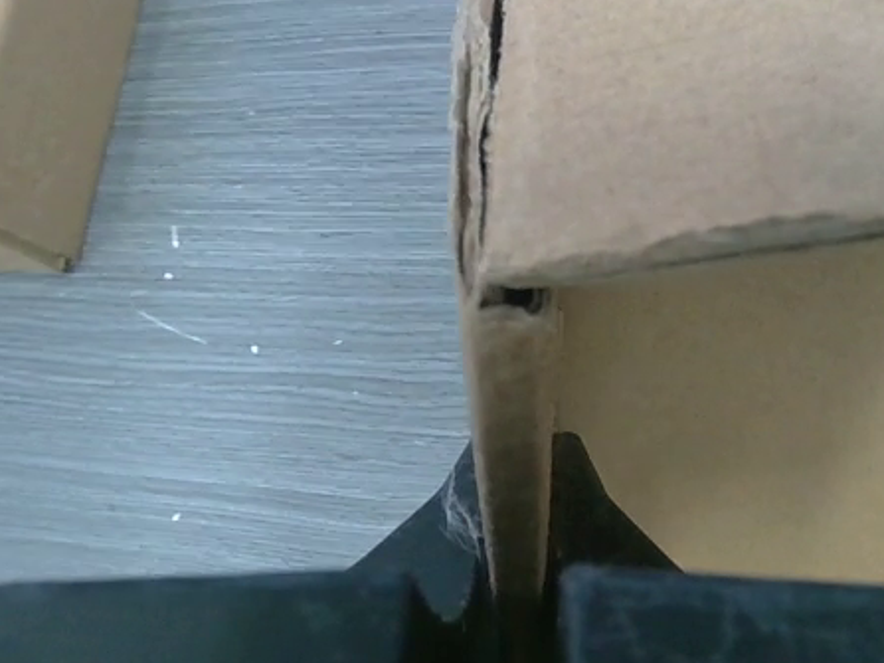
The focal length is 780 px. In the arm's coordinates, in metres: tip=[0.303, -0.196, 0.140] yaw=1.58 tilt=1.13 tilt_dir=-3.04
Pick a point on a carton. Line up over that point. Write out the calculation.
Carton: pixel (12, 56)
Spot straight below the gripper: (589, 490)
Error right in the picture ≈ -0.219 m
Error up in the picture ≈ 0.165 m
Picture right, in the arm's axes = (cos(yaw), sin(yaw)) = (cos(1.58), sin(1.58)) = (-0.009, 1.000)
Picture up, in the arm's axes = (-sin(yaw), cos(yaw)) = (-1.000, -0.009)
Move = error right × picture right + error up × picture up = -0.219 × (-0.009, 1.000) + 0.165 × (-1.000, -0.009) = (-0.163, -0.220) m
Target = tip + move = (0.303, -0.196) + (-0.163, -0.220) = (0.140, -0.416) m
Length of the move = √((-0.163)² + (-0.220)²) = 0.274 m
Lined up before moving (within 0.02 m)? 0.274 ≥ 0.02, so no
